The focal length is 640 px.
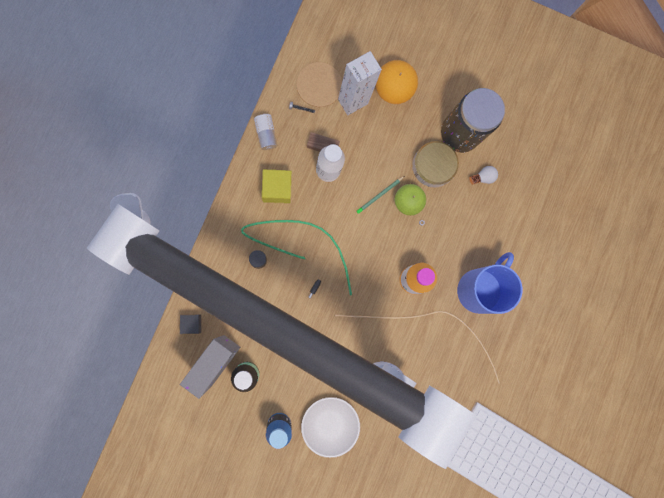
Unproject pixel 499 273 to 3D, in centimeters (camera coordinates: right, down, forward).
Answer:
(31.2, 4.6, 120.1)

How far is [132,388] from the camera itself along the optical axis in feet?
3.869

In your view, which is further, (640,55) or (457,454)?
(640,55)

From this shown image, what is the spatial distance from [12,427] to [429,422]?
168.1 centimetres

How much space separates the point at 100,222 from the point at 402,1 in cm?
122.0

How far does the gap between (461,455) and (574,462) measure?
0.718 feet

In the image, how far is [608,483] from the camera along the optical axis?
1211 mm

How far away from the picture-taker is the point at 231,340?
47.21 inches

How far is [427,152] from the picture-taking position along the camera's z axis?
1226mm

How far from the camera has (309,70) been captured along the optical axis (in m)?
1.257

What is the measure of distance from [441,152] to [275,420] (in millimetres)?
581

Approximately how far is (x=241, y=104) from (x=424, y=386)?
4.077 feet

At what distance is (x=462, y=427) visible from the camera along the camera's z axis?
723 millimetres

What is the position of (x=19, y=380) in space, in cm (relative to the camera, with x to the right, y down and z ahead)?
(-95.8, 40.3, 197.2)

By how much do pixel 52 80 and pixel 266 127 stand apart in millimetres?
1199

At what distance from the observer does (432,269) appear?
1.153 m

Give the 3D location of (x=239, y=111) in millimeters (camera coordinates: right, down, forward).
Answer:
(-302, -449, 2103)

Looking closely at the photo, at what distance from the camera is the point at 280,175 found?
1.184m

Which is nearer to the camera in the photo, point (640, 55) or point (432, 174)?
point (432, 174)

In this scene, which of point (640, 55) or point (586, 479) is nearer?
point (586, 479)

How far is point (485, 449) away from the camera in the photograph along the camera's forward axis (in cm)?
120.0
